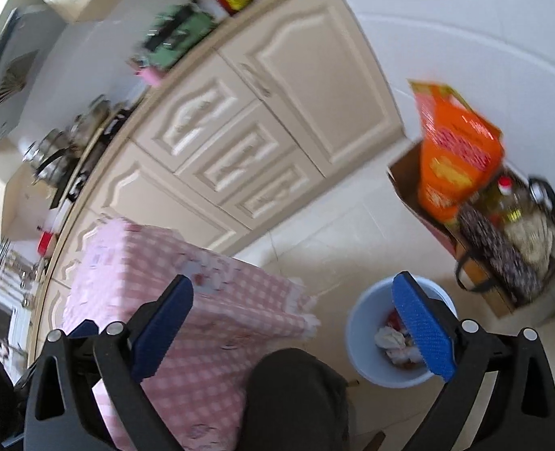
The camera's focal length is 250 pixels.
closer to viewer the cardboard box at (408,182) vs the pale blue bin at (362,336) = pale blue bin
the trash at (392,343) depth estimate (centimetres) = 58
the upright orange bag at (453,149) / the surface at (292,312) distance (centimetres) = 54
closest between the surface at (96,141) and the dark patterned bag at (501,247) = dark patterned bag at (501,247)
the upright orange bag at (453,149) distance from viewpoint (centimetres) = 49
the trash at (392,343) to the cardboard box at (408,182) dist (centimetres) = 52
